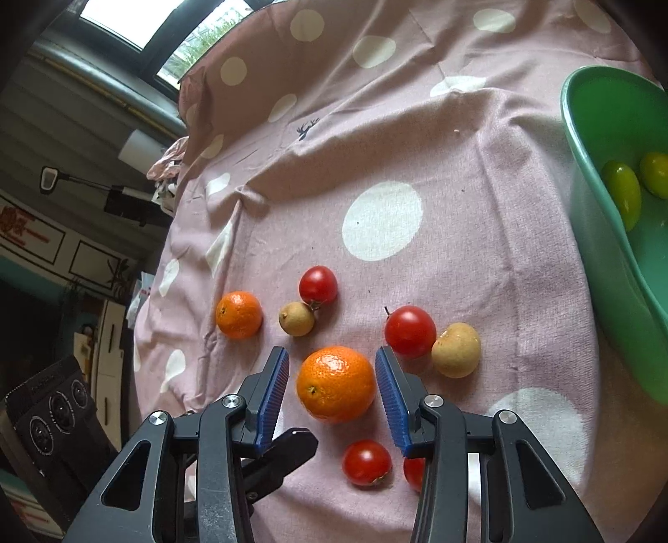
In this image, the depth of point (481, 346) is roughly 11.9 cm.
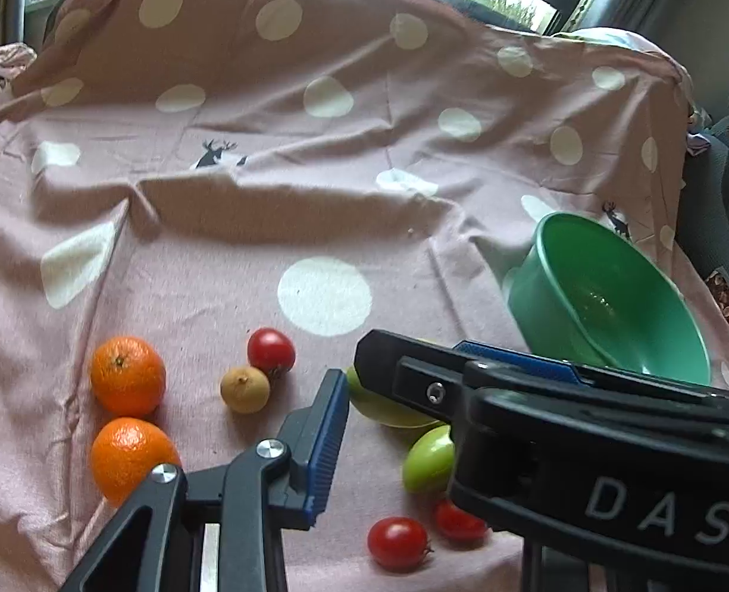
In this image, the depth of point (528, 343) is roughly 23.6 cm.
